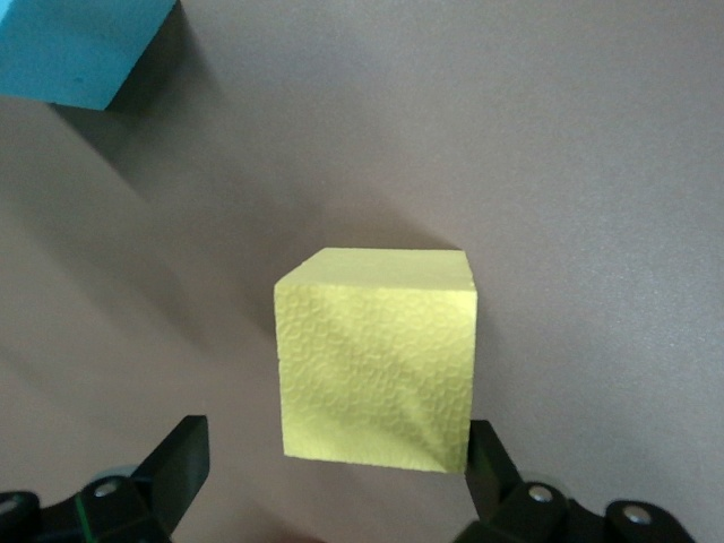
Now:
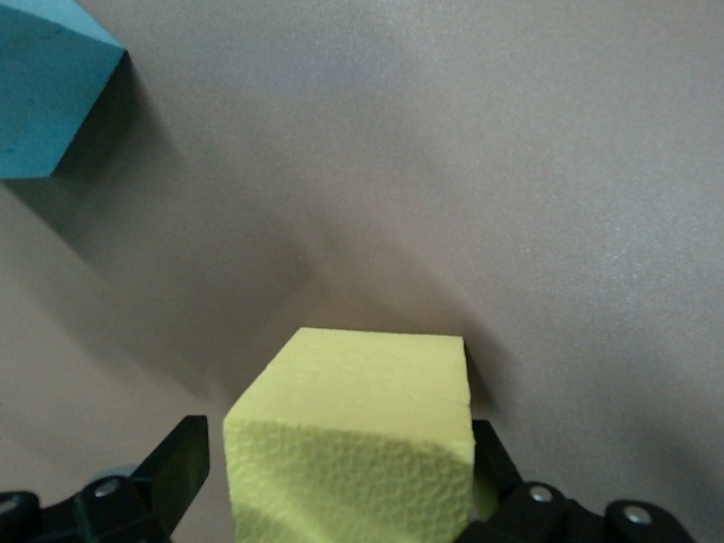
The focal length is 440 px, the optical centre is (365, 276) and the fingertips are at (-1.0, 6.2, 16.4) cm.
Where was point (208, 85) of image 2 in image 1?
[249, 30]
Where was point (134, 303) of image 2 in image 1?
[173, 225]
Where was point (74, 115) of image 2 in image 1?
[131, 53]
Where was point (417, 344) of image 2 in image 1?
[426, 254]
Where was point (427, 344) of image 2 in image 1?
[434, 254]
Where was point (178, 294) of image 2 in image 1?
[213, 216]
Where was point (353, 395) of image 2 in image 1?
[375, 272]
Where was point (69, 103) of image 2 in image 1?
[129, 41]
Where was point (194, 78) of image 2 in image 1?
[236, 23]
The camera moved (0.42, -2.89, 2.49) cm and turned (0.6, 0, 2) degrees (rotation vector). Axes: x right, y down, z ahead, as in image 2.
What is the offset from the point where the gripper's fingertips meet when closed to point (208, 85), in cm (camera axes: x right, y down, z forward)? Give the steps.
Match in image 1: (249, 30)
Lens distortion: small
With the camera's turn undone = (249, 30) rotated by (-0.6, 0, -2) degrees = (241, 40)
Shift in y = 40 − 85 = -45 px
Pixels from centre = 40 − 276 = -236 px
Depth = (focal length × move down − pixels from centre × move ahead) / shift = (440 × (-2.89) − (-236) × 2.49) / (-45) = (-1271.6 − (-587.64)) / (-45) = -683.96 / (-45) = 15.2 cm
Right of the camera = (x − centre x) × depth / focal length = (208 − 365) × 15.2 / 440 = -5.4 cm
Down from the camera = (y − centre y) × depth / focal length = (85 − 276) × 15.2 / 440 = -6.6 cm
From the fingertips = (right, down, depth) − fingertips = (-5.4, -6.6, 15.2) − (-1.0, 6.2, 16.4) = (-4.4, -12.8, -1.2) cm
Between the fingers? no
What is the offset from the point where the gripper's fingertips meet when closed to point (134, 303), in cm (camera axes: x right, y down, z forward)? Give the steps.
Match in image 1: (173, 225)
Lens distortion: small
With the camera's turn undone = (173, 225) rotated by (-0.6, 0, -2) degrees = (172, 236)
Shift in y = 236 − 303 = -67 px
Pixels from centre = 236 − 276 = -40 px
Depth = (focal length × move down − pixels from centre × move ahead) / shift = (440 × (-2.89) − (-40) × 2.49) / (-67) = (-1271.6 − (-99.6)) / (-67) = -1172 / (-67) = 17.5 cm
Right of the camera = (x − centre x) × depth / focal length = (134 − 365) × 17.5 / 440 = -9.2 cm
Down from the camera = (y − centre y) × depth / focal length = (303 − 276) × 17.5 / 440 = 1.1 cm
From the fingertips = (right, down, depth) − fingertips = (-9.2, 1.1, 17.5) − (-1.0, 6.2, 16.4) = (-8.2, -5.1, 1.1) cm
Between the fingers? no
